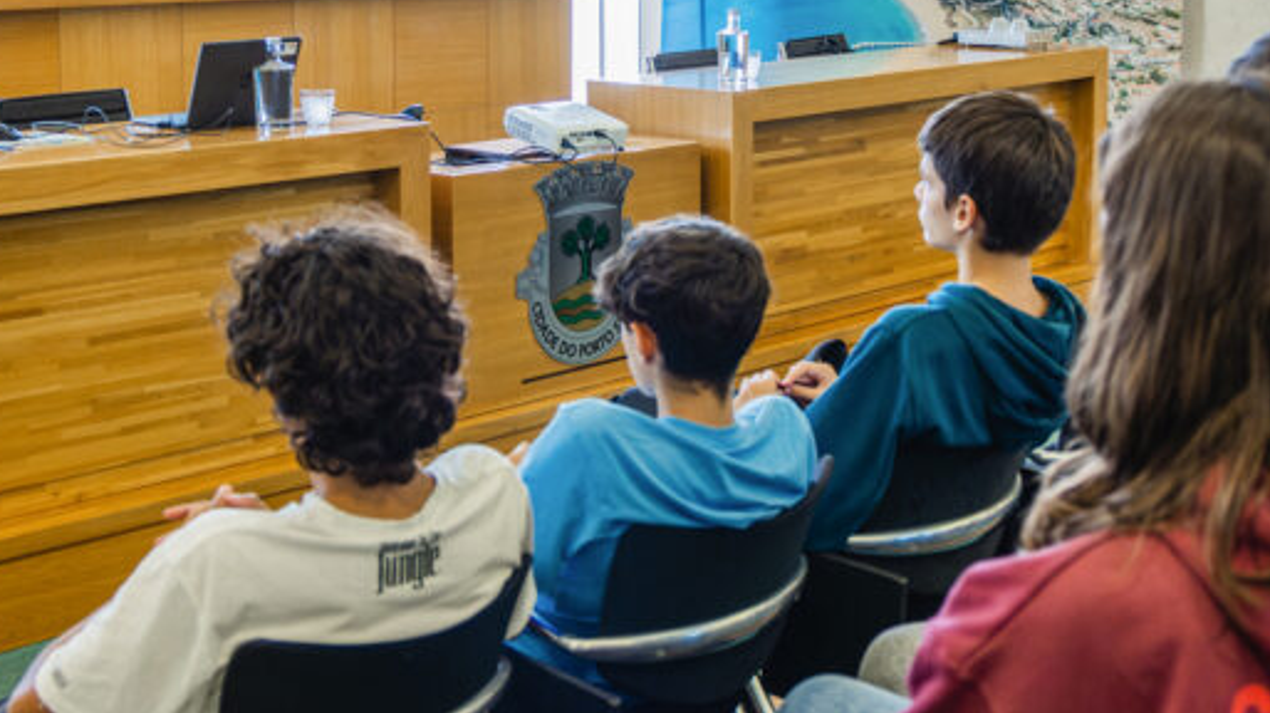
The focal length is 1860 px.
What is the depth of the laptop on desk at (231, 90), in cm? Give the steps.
Edge pixels: (142, 124), (301, 38)
Physical span ≈ 38.8 cm
Span in pixels = √((301 − 142)² + (124 − 38)²) = 181 px
Depth = focal length × physical span / span in pixels = 1860 × 38.8 / 181 = 398.7 cm
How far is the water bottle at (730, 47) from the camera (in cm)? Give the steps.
Edge pixels: (732, 6), (732, 88)
Physical span ≈ 22.5 cm
Span in pixels = 88 − 6 = 82 px
Depth = focal length × physical span / span in pixels = 1860 × 22.5 / 82 = 510.4 cm
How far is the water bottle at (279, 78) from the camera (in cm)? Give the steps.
Edge pixels: (277, 35), (268, 133)
Physical span ≈ 21.5 cm
Span in pixels = √((277 − 268)² + (133 − 35)²) = 98 px
Depth = focal length × physical span / span in pixels = 1860 × 21.5 / 98 = 408.1 cm
